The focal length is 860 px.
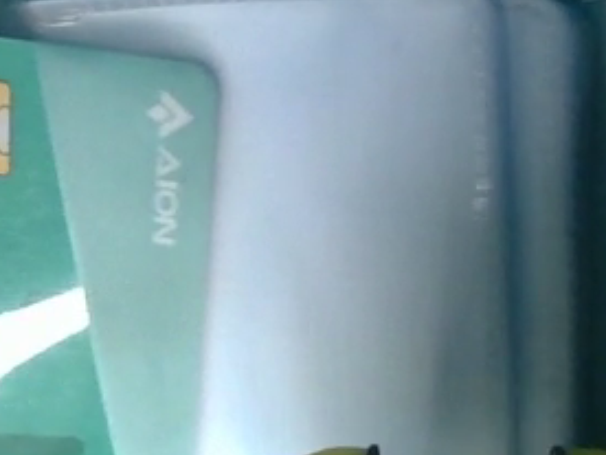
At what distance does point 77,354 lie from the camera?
0.367 ft

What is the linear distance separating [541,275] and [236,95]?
40 mm

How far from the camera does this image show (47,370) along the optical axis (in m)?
0.11

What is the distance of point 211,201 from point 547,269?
40 mm

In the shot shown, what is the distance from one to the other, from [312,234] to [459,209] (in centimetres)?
1.7

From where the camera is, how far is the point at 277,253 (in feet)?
0.34

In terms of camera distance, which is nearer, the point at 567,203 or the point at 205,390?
the point at 567,203

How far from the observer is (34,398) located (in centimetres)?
11.4

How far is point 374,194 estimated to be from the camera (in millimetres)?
95

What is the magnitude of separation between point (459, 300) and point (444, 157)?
16 mm

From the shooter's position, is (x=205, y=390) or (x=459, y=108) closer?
(x=459, y=108)

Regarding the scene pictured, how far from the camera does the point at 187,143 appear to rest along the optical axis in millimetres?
102

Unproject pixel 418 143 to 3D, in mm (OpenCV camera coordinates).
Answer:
(12, -9, 92)

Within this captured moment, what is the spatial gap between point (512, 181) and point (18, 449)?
7.1cm

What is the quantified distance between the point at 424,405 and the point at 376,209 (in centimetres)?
2.4

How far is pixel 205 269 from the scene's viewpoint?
0.11 m

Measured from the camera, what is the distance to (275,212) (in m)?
0.10

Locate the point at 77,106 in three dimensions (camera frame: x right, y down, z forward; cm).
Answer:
(-2.5, -1.4, 10.1)

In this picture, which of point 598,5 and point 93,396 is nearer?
point 598,5

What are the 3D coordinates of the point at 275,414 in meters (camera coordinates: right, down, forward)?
(-0.003, 0.023, 0.109)

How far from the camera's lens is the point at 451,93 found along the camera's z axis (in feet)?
0.29
